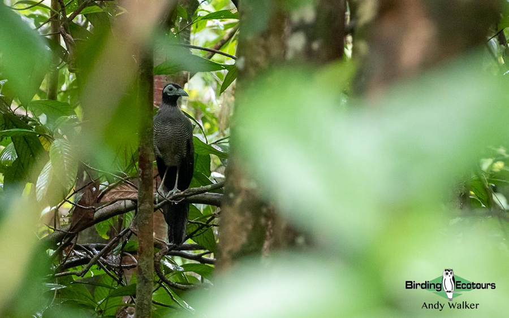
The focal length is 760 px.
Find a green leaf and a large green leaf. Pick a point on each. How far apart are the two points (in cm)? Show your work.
Green leaf: at (186, 64), depth ≈ 215.4 cm
Large green leaf: at (25, 146), depth ≈ 234.7 cm
Difference across the image ≈ 56.7 cm
Depth difference = 234.7 − 215.4 = 19.3 cm
Distance = √(difference across the image² + depth difference²) = √(56.7² + 19.3²) = 59.9 cm
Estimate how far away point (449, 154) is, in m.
1.142
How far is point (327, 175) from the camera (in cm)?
115.0
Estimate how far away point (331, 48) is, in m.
1.421
